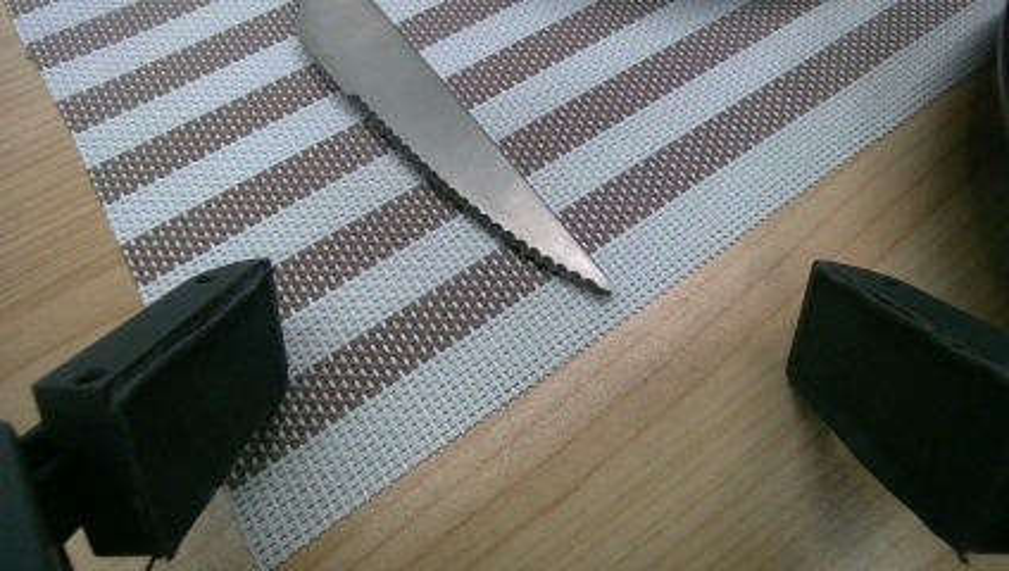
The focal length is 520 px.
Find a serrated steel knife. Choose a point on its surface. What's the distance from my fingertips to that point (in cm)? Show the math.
Where the fingertips would meet: at (550, 294), depth: about 11.2 cm
Serrated steel knife: at (355, 41), depth: about 12.5 cm
Ahead = object depth - fingertip depth = 12.5 - 11.2 = 1.3 cm
Right of the fingertips: about -4.6 cm
Down from the fingertips: about -6.2 cm
Distance = sqrt(ahead^2 + right^2 + down^2) = sqrt(1.3^2 + (-4.6)^2 + (-6.2)^2) = 7.8 cm
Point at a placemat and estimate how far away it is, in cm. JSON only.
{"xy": [674, 113], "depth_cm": 11.9}
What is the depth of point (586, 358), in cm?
9.7
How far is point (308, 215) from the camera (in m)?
0.108
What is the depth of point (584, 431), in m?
0.092
